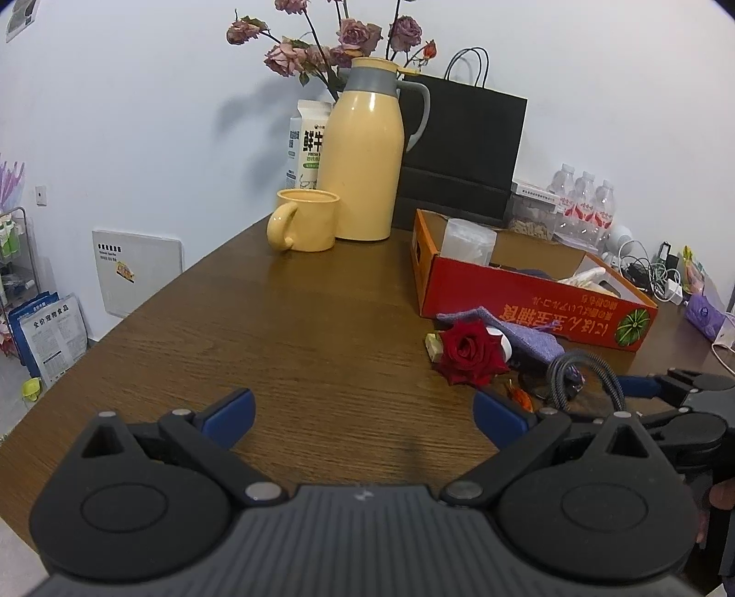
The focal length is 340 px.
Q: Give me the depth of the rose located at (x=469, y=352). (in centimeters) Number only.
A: 25.4
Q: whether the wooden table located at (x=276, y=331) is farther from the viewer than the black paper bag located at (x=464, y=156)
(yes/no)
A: no
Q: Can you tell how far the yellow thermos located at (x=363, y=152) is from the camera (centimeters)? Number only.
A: 49.3
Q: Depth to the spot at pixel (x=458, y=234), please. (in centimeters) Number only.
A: 42.1
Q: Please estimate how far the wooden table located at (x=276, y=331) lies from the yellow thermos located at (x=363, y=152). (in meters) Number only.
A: 0.331
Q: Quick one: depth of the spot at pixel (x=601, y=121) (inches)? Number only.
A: 23.8
